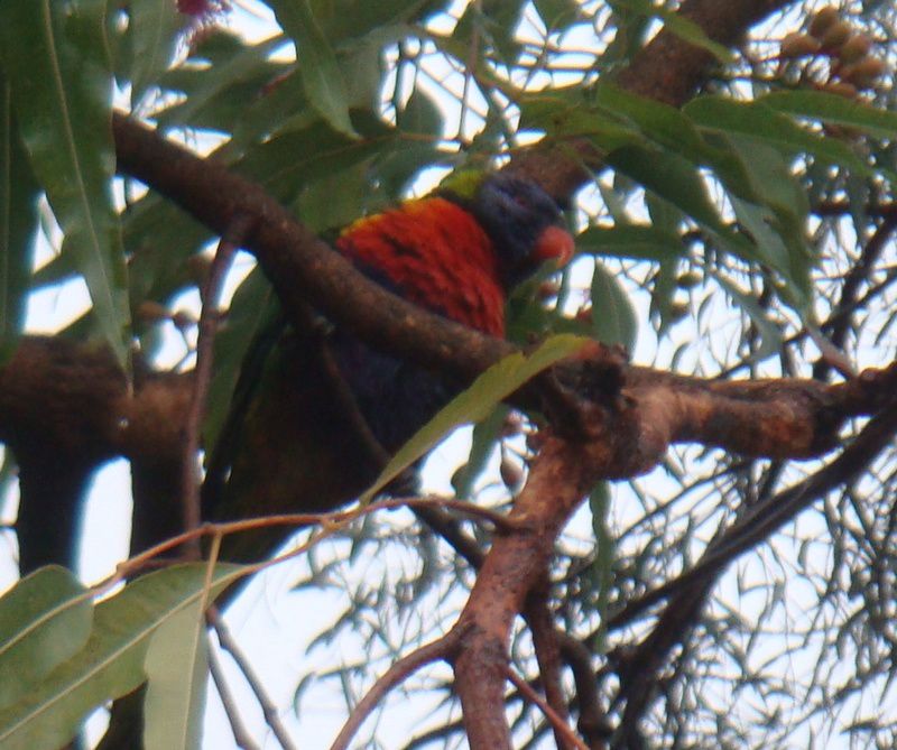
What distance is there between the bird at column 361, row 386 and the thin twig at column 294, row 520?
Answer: 343 mm
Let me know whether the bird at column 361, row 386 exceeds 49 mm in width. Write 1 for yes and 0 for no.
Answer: 1
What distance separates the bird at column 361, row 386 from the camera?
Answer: 1026 mm
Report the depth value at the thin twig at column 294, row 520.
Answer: 686 mm
